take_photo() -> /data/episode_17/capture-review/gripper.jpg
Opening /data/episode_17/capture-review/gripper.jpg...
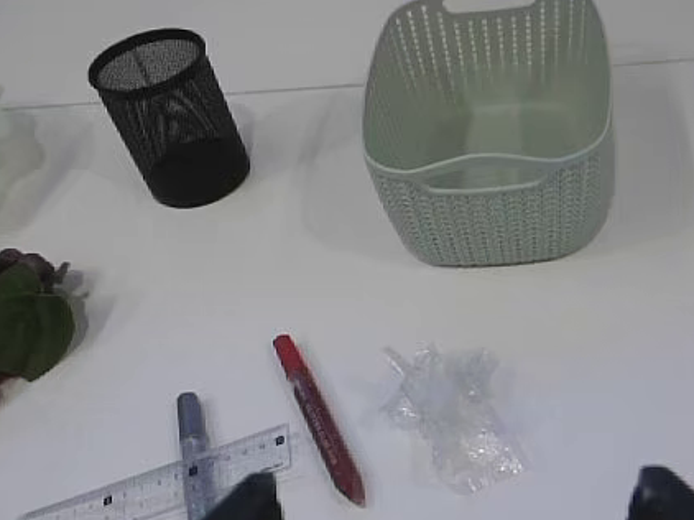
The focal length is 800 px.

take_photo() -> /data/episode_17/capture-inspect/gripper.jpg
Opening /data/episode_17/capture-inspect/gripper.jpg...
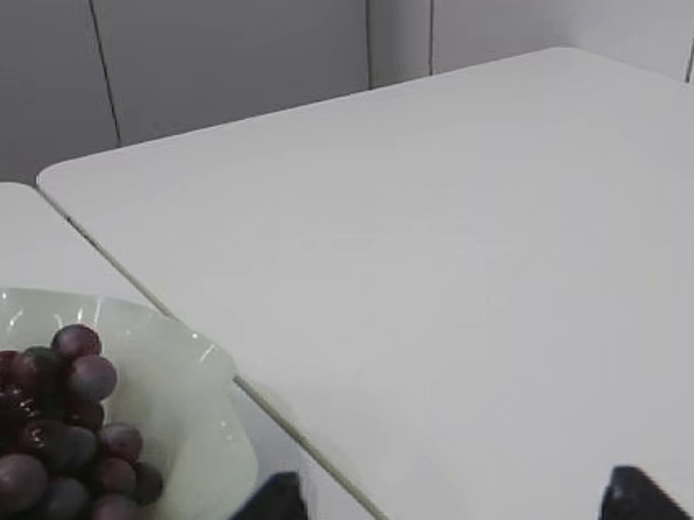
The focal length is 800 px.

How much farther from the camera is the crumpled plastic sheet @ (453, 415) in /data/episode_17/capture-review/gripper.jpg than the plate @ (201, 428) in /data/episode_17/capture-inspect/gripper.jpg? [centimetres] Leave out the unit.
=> 13.3
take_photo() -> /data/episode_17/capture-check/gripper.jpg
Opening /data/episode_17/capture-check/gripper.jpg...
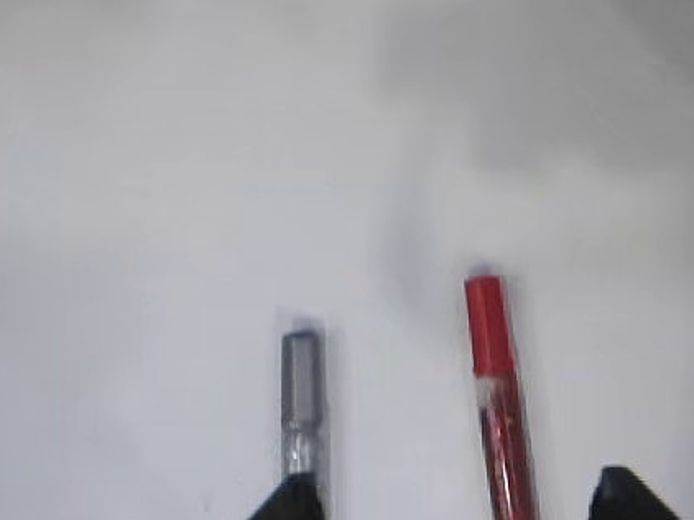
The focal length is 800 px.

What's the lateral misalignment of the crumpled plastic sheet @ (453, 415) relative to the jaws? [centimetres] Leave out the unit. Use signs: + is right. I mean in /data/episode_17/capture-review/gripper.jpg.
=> 0.6
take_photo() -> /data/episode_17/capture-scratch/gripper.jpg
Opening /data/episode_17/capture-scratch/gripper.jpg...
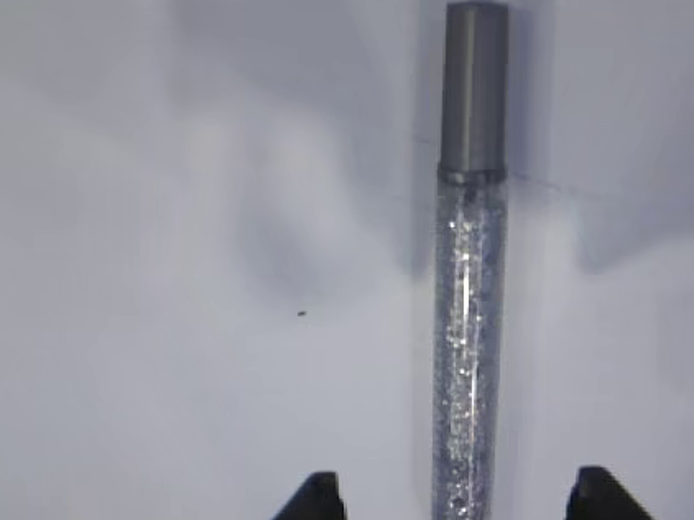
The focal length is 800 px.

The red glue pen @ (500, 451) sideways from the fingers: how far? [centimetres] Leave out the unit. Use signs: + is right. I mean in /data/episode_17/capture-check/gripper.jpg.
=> 1.8
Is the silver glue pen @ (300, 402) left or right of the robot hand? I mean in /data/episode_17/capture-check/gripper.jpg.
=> left
